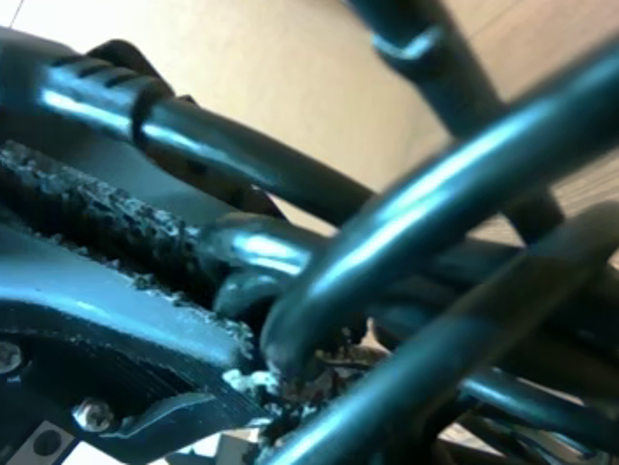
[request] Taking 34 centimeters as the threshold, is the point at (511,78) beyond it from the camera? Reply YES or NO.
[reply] YES
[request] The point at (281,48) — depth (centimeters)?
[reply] approx. 102.4 centimeters
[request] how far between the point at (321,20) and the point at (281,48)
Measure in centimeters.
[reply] approx. 9.1 centimeters
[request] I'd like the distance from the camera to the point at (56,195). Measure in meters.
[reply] approx. 0.092 meters
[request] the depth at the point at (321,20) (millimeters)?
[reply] approx. 1038 millimeters
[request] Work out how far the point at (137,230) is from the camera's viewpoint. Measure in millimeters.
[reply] approx. 84 millimeters
